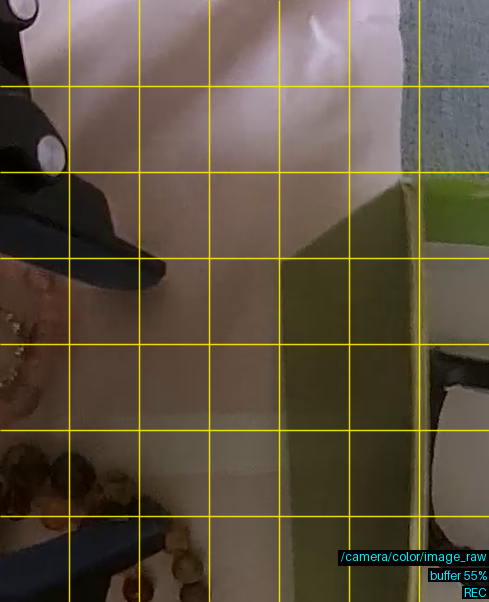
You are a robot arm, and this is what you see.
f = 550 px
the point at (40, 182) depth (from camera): 8.1 centimeters
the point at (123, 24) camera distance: 13.3 centimeters
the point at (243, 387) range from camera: 13.2 centimeters
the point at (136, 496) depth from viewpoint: 12.5 centimeters
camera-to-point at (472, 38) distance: 15.3 centimeters
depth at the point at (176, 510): 12.6 centimeters
